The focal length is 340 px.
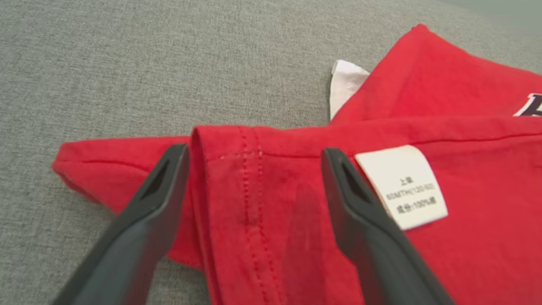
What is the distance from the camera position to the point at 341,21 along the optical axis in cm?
26.5

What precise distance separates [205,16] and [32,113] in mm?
125

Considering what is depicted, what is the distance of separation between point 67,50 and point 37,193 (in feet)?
0.284

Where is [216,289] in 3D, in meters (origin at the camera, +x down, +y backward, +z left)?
(0.047, -0.115, 0.019)

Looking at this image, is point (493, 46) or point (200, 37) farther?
point (493, 46)

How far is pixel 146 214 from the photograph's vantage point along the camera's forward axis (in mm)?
78

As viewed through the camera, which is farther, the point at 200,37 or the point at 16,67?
the point at 200,37

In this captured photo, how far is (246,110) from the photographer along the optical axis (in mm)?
180

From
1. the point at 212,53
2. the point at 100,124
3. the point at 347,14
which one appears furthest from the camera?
the point at 347,14

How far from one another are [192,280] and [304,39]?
0.574 feet

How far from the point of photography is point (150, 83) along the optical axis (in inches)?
6.80

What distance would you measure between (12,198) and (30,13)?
121 mm

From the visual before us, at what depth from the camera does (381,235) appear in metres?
0.078

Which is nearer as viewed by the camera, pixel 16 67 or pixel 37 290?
pixel 37 290

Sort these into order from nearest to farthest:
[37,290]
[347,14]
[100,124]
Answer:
[37,290] < [100,124] < [347,14]

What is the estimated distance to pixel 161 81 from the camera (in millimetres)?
175

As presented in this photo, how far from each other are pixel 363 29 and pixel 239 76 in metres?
0.126

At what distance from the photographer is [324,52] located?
0.230 meters

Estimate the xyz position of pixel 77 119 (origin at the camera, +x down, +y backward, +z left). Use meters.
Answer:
(-0.015, -0.149, 0.090)

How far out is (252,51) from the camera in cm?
21.1

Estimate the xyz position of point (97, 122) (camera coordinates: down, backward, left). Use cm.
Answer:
(-1.4, -15.1, 8.1)

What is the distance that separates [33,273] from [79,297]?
7.3 centimetres

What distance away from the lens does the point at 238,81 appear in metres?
0.191
